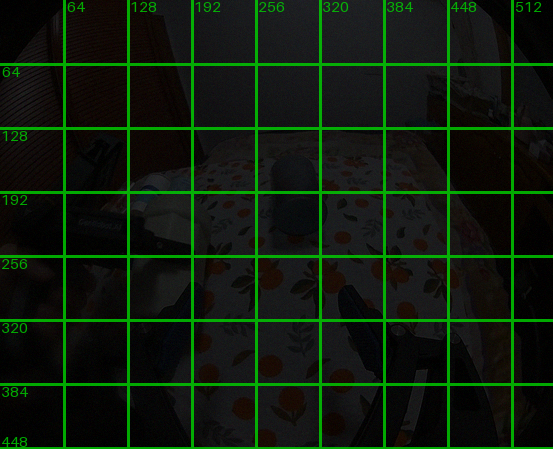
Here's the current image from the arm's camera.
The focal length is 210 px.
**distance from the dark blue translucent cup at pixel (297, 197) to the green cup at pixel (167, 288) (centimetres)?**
15.6 centimeters

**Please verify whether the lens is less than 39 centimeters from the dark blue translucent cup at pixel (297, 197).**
yes

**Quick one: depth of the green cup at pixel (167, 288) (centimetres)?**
16.2 centimeters

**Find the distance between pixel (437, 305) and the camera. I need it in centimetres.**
15.2 centimeters

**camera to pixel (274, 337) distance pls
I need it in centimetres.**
17.3 centimeters

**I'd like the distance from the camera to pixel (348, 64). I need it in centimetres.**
146.0 centimeters

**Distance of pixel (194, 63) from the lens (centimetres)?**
168.9 centimeters

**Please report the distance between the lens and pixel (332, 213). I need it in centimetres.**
28.1 centimeters

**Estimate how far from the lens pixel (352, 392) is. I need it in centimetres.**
12.2 centimeters

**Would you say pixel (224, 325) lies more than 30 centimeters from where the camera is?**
no

